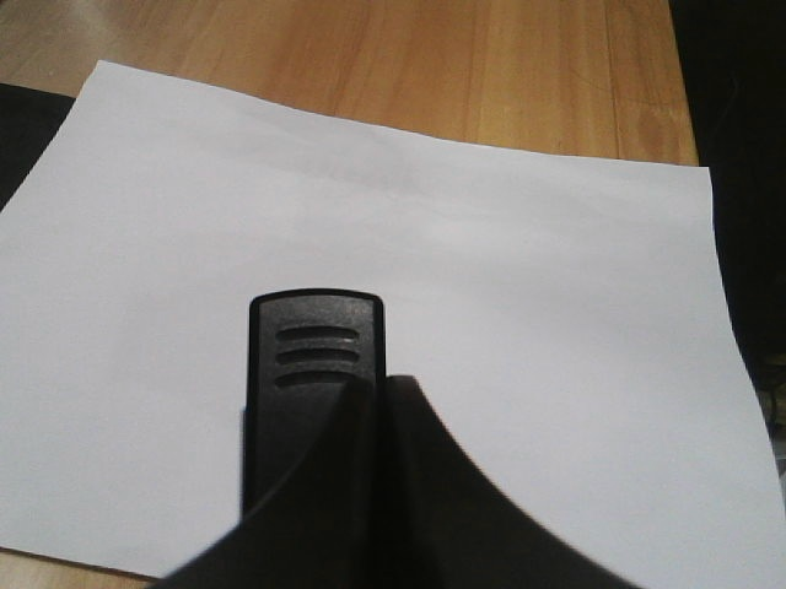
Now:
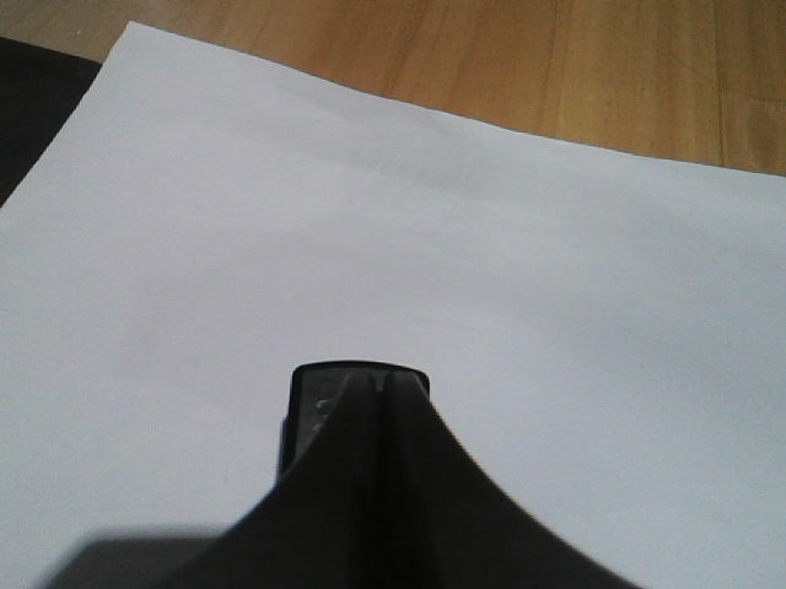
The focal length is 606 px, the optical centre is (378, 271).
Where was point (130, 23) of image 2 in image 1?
[99, 62]
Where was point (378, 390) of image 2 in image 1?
on the gripper
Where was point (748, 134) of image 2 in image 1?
[638, 132]
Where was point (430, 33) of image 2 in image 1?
[366, 61]
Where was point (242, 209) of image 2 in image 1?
[208, 214]
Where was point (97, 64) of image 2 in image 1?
[71, 98]
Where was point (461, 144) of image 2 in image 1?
[398, 152]
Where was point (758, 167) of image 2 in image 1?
[647, 158]
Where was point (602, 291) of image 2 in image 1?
[522, 264]
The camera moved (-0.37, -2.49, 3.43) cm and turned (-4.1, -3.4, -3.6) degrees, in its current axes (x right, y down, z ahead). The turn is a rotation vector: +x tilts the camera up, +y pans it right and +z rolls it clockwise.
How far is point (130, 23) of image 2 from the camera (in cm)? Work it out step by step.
Match in image 1: (99, 62)
Lens distortion: small
Without the rotation = (99, 62) rotated by (4.1, 3.4, 3.6) degrees = (149, 2)
Shift in y = 2 - 23 = -21 px
Pixels from centre = 2 - 271 = -269 px
Depth = (focal length * move down - pixels from centre * move ahead) / shift = (606 * (-2.49) - (-269) * 3.43) / (-21) = (-1508.94 - (-922.67)) / (-21) = -586.27 / (-21) = 27.9 cm
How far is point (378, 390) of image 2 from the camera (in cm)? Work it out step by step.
Match in image 1: it moves with the camera, so can't triangulate
Estimated depth ≈ 11.1 cm
